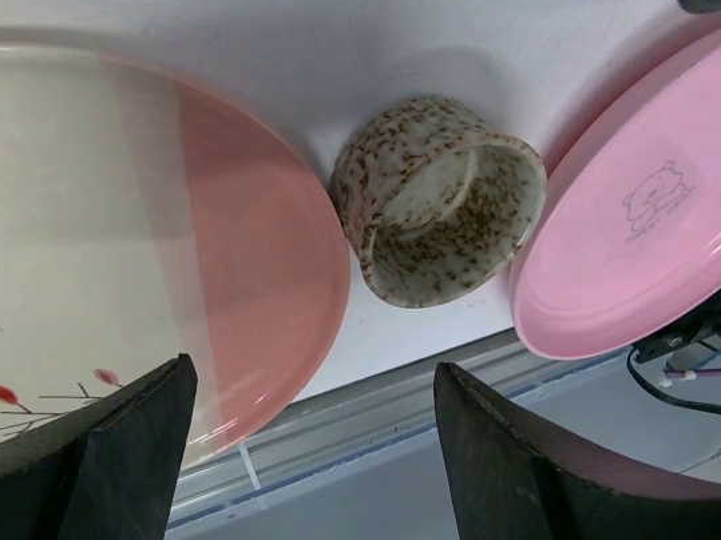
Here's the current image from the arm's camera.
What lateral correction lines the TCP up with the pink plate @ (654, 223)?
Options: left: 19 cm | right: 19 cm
right: 19 cm
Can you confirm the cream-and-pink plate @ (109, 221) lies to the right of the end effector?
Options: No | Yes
No
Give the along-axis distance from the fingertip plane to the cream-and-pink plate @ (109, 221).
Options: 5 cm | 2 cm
5 cm
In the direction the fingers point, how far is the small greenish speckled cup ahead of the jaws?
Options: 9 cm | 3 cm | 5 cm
9 cm
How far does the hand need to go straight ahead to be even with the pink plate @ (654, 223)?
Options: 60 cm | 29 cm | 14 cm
14 cm
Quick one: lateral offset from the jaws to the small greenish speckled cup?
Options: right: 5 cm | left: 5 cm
right: 5 cm
